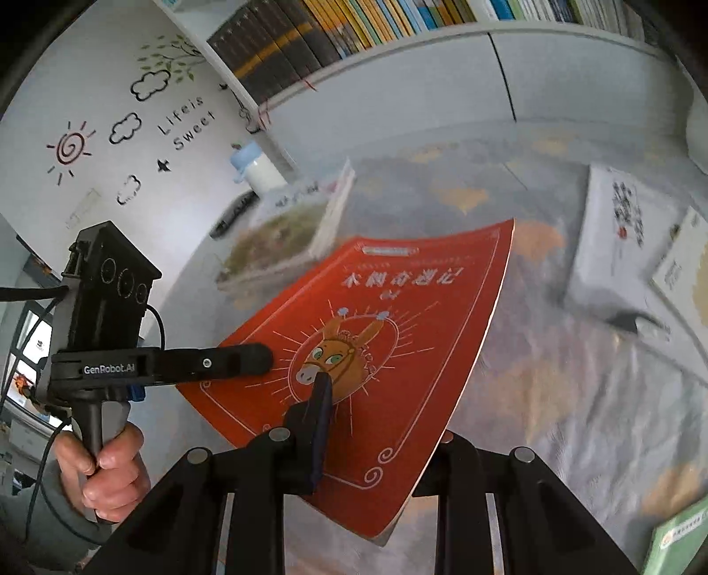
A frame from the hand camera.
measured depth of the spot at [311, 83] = 14.4 inches
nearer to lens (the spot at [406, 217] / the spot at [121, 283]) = The spot at [121, 283]
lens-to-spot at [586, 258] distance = 5.9 inches
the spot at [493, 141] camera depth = 11.7 inches
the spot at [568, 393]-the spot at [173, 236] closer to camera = The spot at [568, 393]
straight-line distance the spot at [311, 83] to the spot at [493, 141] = 13.2 inches
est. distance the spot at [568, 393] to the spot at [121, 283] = 12.1 inches
